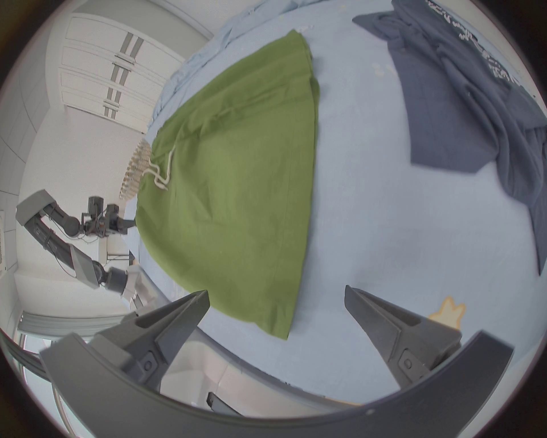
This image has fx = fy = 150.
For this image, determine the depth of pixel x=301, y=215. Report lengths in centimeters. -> About 11.6 cm.
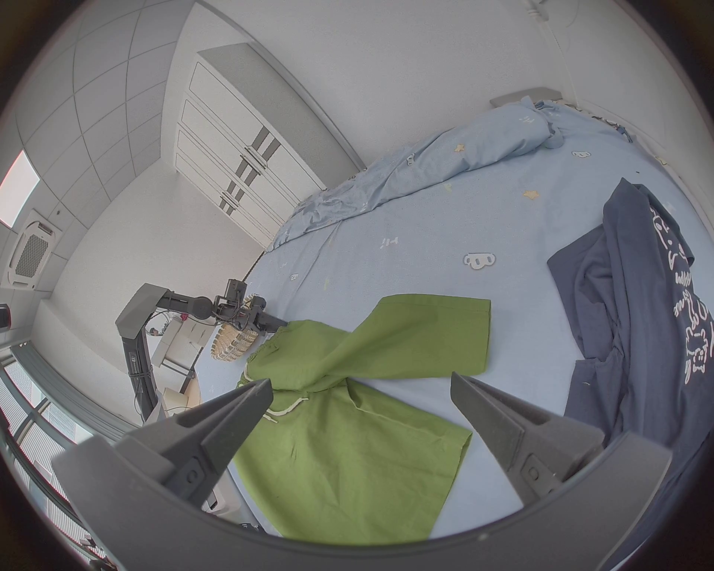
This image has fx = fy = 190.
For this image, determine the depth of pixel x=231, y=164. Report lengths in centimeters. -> About 135.7 cm.
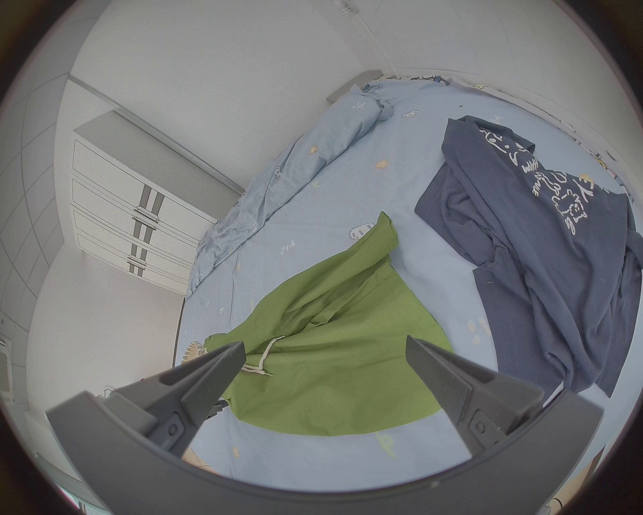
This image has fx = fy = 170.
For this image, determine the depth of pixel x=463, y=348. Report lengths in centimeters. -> About 15.9 cm.
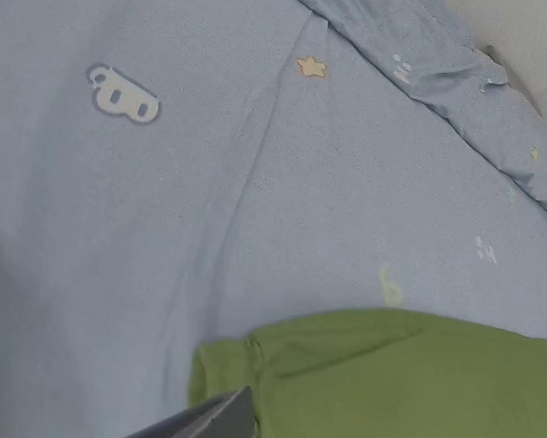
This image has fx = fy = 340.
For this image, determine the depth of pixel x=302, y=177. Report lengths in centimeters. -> About 26.0 cm.
